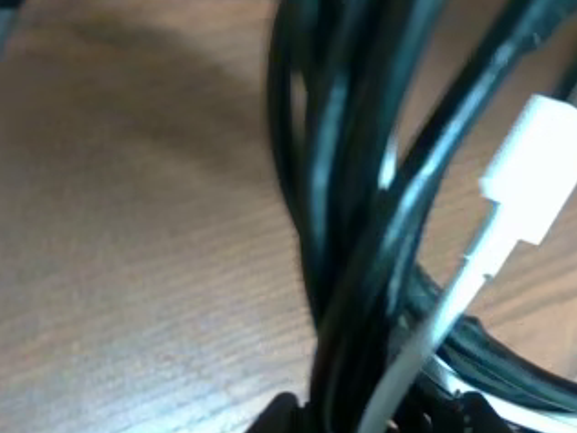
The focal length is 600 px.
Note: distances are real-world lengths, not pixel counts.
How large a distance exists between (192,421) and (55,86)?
137 millimetres

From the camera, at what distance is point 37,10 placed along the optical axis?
0.790 ft

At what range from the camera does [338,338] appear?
84 mm

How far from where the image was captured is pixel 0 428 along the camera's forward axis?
0.715ft

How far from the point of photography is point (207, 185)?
0.248 meters

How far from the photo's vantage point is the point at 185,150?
0.812 ft

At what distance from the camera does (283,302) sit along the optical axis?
0.818 ft

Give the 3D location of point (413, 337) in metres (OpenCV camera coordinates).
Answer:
(0.018, 0.017, 0.083)

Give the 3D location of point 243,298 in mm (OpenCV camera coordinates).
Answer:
(-17, 33, 245)

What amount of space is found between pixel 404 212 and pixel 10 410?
0.630 ft

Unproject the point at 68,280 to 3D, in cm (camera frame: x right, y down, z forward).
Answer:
(-7.8, 2.3, 23.0)

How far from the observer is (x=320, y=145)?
0.259ft

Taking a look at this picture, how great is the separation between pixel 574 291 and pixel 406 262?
0.814ft

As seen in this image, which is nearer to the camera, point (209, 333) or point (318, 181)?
point (318, 181)

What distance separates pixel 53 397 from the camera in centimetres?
22.3

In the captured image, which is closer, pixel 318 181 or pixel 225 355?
pixel 318 181

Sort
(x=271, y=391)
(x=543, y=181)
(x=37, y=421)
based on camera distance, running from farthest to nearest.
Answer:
(x=271, y=391), (x=37, y=421), (x=543, y=181)

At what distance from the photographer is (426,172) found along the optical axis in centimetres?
7.5

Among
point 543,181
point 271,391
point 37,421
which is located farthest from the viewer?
point 271,391

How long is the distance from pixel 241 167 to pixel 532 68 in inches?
6.57

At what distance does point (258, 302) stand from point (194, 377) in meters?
0.037

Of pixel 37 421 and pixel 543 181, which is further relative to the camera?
pixel 37 421
